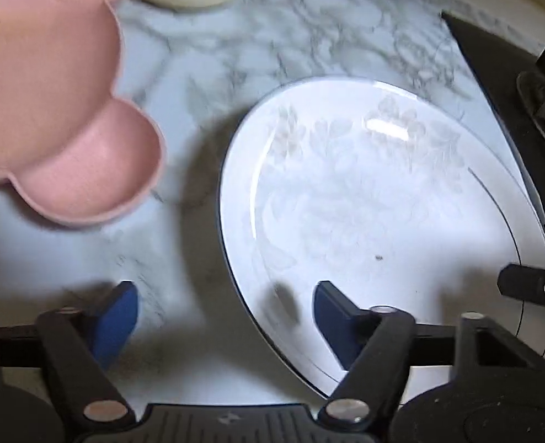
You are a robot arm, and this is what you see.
**Question:** Quick one: depth of the spot at pixel 261,95? (in centimeters)
**Answer:** I'd estimate 25.8 cm.

**Question:** I need the actual distance from the spot at pixel 185,187 to the spot at pixel 261,95, not the on-screen one. (in centimeters)
**Answer:** Somewhere around 9.1 cm.

**Question:** Is the spot at pixel 385,52 or the spot at pixel 541,231 the nearer one?
**Answer:** Closer: the spot at pixel 541,231

**Question:** Tell which is farther away: the spot at pixel 185,187 or the spot at pixel 193,86.
**Answer:** My answer is the spot at pixel 193,86.

**Question:** Work out how far the spot at pixel 395,238 is from the camera's viewpoint. (in centimeters)
**Answer:** That's 21.5 cm.

**Question:** how far the spot at pixel 6,41 from the spot at pixel 395,238
(in centimeters)
**Answer:** Looks like 27.6 cm.

**Question:** camera to the spot at pixel 6,41 distance pls
(in centimeters)
**Answer:** Estimated at 21.6 cm.

